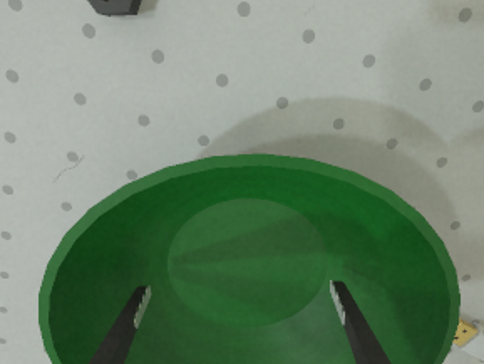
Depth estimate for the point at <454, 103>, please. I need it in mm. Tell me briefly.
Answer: Measured from the camera, the point at <454, 103> is 110 millimetres away.
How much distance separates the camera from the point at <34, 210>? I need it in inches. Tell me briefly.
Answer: The point at <34, 210> sits 4.9 inches from the camera.
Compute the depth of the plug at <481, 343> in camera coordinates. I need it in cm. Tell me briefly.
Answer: The z-distance from the camera to the plug at <481, 343> is 14.8 centimetres.
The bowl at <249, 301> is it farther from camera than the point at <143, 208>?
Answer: Yes.
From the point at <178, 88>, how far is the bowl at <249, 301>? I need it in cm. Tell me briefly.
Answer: The bowl at <249, 301> lies at a distance from the point at <178, 88> of about 9.8 centimetres.
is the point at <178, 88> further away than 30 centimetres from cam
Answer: No.
